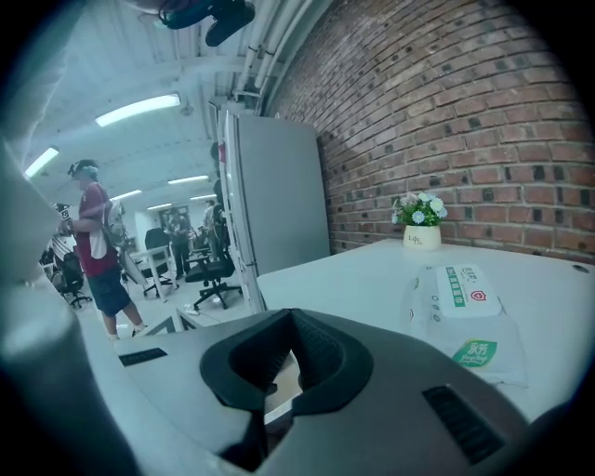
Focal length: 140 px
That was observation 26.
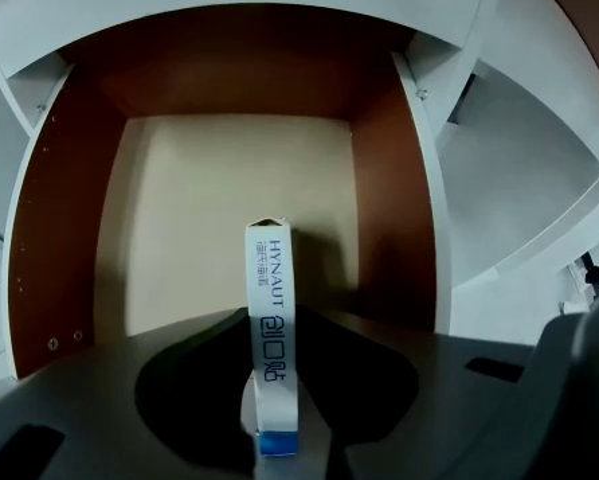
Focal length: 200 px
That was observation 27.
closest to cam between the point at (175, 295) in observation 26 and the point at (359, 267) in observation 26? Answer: the point at (359, 267) in observation 26
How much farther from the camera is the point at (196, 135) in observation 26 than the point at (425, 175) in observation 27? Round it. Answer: 189 cm
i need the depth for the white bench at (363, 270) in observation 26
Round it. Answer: 32 cm
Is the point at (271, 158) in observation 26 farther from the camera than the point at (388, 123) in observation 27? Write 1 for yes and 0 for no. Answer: 1
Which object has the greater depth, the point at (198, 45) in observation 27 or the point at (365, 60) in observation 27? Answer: the point at (365, 60) in observation 27
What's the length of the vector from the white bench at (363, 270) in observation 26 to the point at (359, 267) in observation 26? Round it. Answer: 2 cm
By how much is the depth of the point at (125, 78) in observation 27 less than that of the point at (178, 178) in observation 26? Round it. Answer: 278 cm
